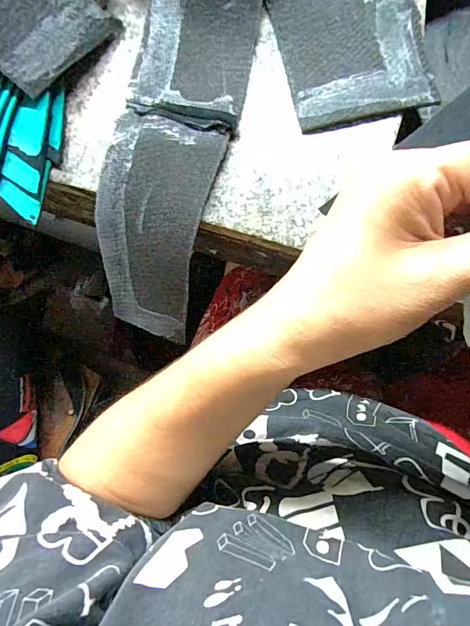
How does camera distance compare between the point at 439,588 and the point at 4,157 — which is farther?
the point at 4,157

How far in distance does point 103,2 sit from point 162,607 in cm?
37.6

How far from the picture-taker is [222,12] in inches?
10.02

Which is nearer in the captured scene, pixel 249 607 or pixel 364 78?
pixel 249 607

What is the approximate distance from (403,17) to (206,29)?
125mm

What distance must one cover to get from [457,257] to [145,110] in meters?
0.214

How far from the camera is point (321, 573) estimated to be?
0.202 meters

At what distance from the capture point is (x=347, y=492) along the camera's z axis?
262mm

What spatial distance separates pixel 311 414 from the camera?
1.073 ft

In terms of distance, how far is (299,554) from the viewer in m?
0.215

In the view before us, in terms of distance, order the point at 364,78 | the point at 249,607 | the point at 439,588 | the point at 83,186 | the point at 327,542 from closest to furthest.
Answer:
1. the point at 249,607
2. the point at 439,588
3. the point at 327,542
4. the point at 364,78
5. the point at 83,186

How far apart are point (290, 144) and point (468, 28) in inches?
5.98

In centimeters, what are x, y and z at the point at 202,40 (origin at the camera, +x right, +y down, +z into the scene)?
(-2.2, -17.9, 25.7)

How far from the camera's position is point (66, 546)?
202mm

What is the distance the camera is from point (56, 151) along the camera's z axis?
0.271 metres

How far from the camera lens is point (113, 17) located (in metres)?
0.281

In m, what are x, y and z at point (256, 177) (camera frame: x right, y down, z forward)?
(0.014, -0.088, 0.253)

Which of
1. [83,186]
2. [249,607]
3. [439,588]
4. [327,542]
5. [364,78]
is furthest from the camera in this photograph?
[83,186]

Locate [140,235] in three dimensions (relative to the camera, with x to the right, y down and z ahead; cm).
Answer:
(-6.4, -5.2, 26.5)

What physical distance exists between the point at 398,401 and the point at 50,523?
33.3cm

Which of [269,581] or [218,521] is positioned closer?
[269,581]

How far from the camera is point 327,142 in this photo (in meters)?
0.248

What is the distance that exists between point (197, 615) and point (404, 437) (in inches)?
7.80
